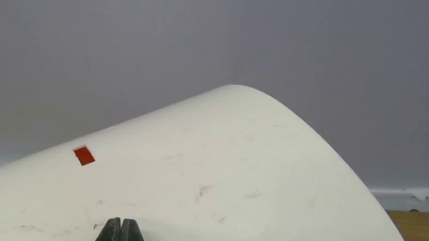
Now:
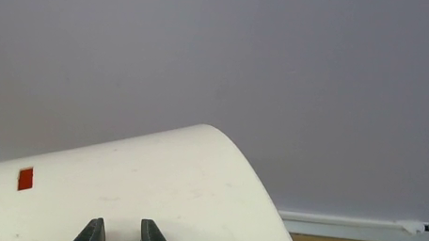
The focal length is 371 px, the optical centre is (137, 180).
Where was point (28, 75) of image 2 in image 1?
[49, 63]
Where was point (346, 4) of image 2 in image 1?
out of view
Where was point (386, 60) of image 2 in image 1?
[396, 28]
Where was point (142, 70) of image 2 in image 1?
[161, 51]
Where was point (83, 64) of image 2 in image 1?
[104, 49]
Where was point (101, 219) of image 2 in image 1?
moved
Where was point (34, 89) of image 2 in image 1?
[55, 77]
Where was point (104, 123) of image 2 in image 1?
[123, 107]
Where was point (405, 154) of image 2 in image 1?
[414, 121]
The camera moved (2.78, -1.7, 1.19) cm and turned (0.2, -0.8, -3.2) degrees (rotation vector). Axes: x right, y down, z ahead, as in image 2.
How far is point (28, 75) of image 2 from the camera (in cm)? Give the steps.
Match in image 1: (49, 63)
Lens distortion: small
Corrected for the turn = (49, 63) rotated by (-0.2, 0.8, 3.2) degrees = (61, 60)
Disparity in x = 61 - 28 = 33 px
Pixels from centre = 61 - 137 = -76 px
Depth = (focal length * move right - pixels from centre * move ahead) / disparity = (371 * 2.78 - (-76) * 1.19) / 33 = (1031.38 - (-90.44)) / 33 = 1121.82 / 33 = 34.0 cm
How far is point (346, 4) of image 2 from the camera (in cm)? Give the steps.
Match in image 1: out of view, so can't triangulate
Depth by eye ~ 24.3 cm
